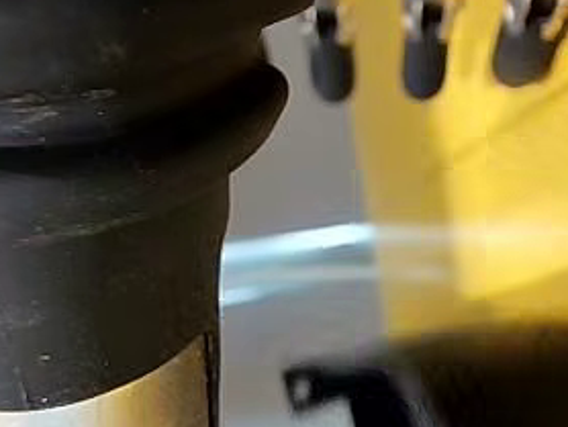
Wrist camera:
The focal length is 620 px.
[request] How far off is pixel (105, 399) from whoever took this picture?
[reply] 7.6 centimetres.
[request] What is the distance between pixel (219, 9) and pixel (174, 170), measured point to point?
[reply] 1.6 centimetres.
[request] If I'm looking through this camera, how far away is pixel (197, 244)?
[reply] 7.3 centimetres.
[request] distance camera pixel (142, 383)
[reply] 7.8 centimetres.
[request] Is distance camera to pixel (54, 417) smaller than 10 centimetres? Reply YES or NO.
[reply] YES.
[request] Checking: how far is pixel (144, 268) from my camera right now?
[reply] 6.9 centimetres.
